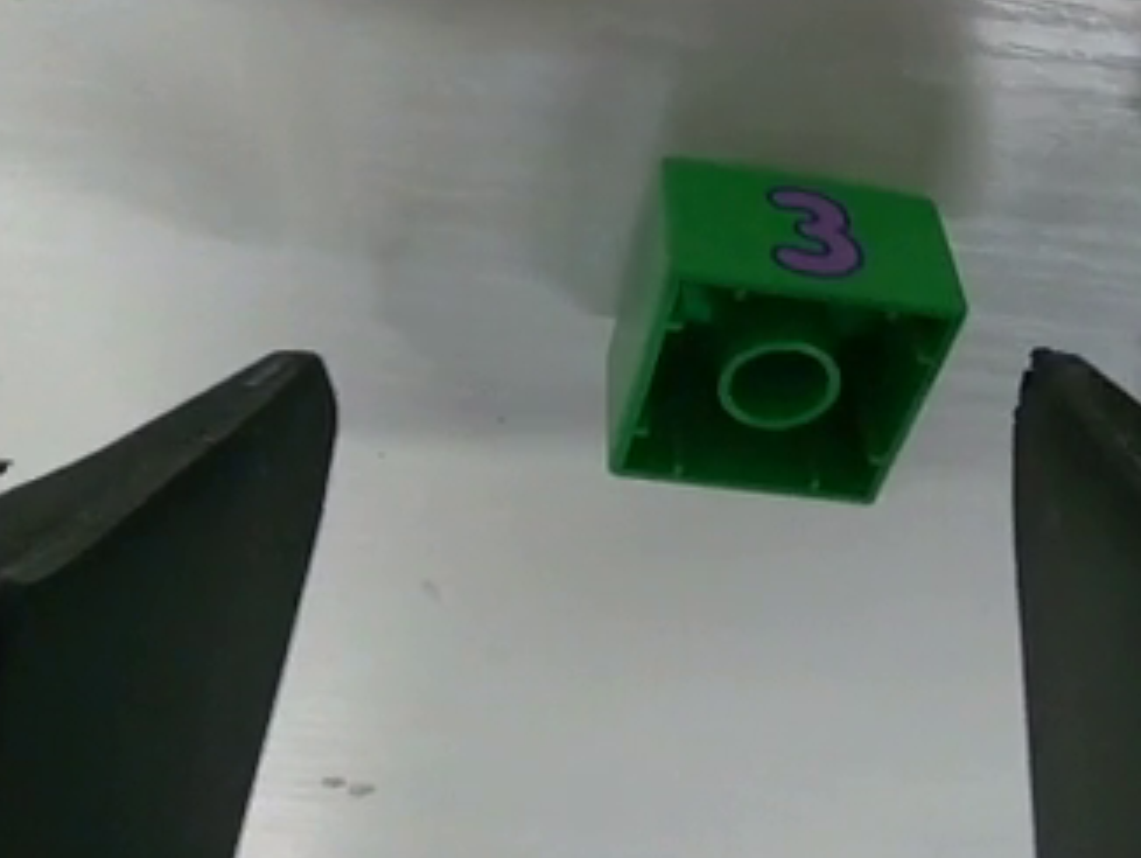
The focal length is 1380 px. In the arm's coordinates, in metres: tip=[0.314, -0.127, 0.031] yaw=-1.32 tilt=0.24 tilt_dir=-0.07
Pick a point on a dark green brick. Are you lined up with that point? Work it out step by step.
Dark green brick: pixel (792, 313)
Going straight down, the gripper lands at: (623, 389)
Error right in the picture ≈ 0.019 m
Error up in the picture ≈ 0.010 m
Picture right, in the arm's axes = (cos(yaw), sin(yaw)) = (cos(-1.32), sin(-1.32)) = (0.248, -0.969)
Picture up, in the arm's axes = (-sin(yaw), cos(yaw)) = (0.969, 0.248)
Move = error right · picture right + error up · picture up = 0.019 · (0.248, -0.969) + 0.010 · (0.969, 0.248) = (0.014, -0.016) m
New position = tip + move = (0.314, -0.127) + (0.014, -0.016) = (0.328, -0.143) m
Distance to move = √(0.014² + (-0.016)²) = 0.021 m
Lined up (within 0.02 m)? 0.021 ≥ 0.02, so no
